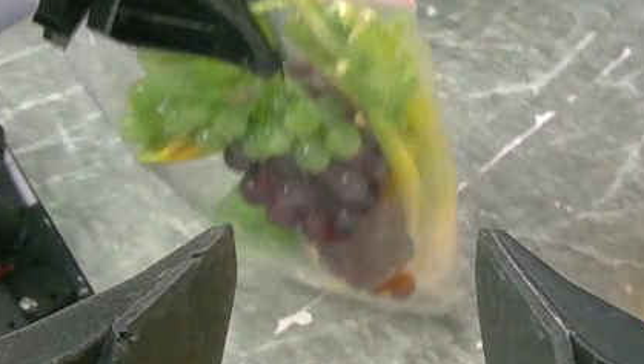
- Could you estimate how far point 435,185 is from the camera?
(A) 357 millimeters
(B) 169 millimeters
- (A) 357 millimeters
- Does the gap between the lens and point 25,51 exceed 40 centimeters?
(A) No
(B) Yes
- (B) Yes
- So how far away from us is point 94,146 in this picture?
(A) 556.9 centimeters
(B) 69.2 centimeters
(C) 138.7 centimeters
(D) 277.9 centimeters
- (B) 69.2 centimeters
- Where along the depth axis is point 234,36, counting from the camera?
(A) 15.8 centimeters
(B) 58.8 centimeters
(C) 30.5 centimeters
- (C) 30.5 centimeters
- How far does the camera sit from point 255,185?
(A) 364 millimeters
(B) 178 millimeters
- (A) 364 millimeters
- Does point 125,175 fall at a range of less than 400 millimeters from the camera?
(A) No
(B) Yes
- (A) No
